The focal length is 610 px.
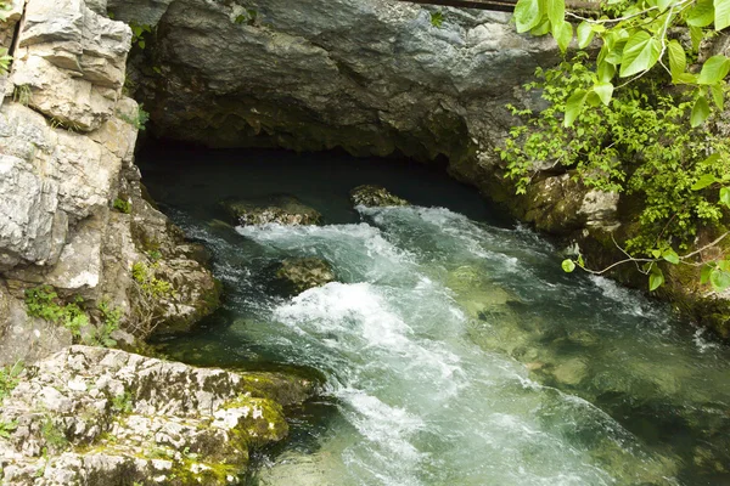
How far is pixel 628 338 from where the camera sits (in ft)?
31.3

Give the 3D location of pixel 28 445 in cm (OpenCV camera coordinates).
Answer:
(-298, 179, 541)

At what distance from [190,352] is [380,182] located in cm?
849

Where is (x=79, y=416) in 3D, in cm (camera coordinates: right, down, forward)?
(-272, 165, 582)

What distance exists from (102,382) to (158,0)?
24.5 ft

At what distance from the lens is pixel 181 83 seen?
544 inches

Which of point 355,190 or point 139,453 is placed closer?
point 139,453

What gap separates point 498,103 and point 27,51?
30.2 ft

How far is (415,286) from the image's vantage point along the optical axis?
33.8 feet

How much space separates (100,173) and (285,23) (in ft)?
19.5

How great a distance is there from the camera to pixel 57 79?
7.42m

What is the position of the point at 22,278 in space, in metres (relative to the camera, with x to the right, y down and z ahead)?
(-3.75, 0.39, 6.70)

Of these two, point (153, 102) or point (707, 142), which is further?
point (153, 102)

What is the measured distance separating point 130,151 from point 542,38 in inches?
320

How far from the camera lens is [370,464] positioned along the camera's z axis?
259 inches

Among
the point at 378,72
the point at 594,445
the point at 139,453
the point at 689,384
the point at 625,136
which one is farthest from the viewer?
the point at 378,72

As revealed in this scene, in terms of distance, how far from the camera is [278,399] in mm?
7172

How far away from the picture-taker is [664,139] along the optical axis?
10883 millimetres

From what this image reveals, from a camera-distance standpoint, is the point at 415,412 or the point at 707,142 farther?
the point at 707,142

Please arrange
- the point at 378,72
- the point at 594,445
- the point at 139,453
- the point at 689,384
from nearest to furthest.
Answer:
1. the point at 139,453
2. the point at 594,445
3. the point at 689,384
4. the point at 378,72

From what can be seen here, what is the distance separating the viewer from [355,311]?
931cm

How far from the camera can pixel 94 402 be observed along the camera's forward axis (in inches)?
237

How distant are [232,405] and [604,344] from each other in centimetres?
576
